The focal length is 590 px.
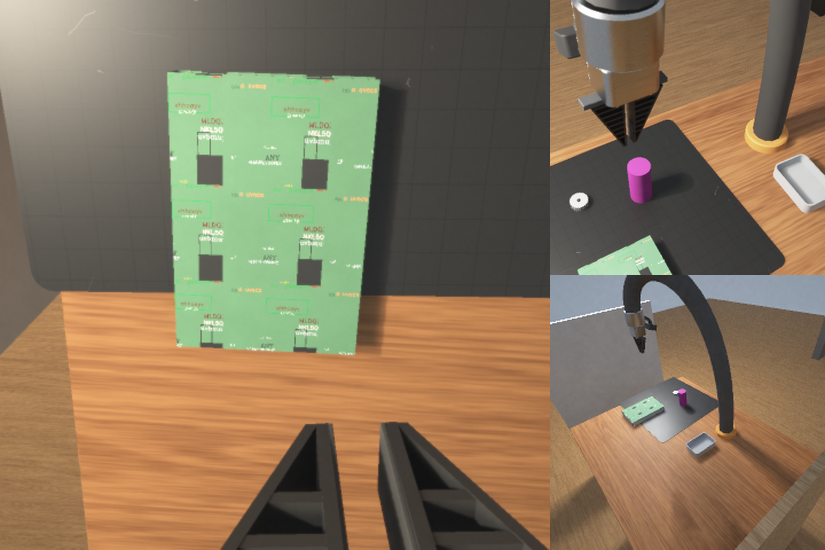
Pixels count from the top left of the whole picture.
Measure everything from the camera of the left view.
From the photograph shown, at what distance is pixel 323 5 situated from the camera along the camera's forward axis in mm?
357

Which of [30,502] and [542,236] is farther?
[30,502]

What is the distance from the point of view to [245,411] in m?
0.469

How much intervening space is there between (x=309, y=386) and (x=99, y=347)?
16.4cm

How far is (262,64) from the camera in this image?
0.371 m

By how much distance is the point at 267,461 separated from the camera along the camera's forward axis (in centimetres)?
48.7

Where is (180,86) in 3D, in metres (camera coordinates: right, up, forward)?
(-0.056, 0.112, 0.354)

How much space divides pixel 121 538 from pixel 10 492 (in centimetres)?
103.7

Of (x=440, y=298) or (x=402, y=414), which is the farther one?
(x=402, y=414)

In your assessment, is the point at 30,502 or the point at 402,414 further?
the point at 30,502

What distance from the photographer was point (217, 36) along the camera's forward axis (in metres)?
0.367

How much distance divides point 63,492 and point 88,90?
1243 millimetres

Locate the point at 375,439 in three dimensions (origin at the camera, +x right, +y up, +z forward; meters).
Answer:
(0.080, -0.131, 0.474)

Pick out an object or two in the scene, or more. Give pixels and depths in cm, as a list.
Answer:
- book (270, 207): 37.9 cm

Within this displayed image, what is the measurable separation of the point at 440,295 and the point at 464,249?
3.7 centimetres

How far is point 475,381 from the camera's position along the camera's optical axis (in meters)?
0.451

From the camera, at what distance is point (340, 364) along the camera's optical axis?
450 millimetres

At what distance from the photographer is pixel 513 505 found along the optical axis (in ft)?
1.614
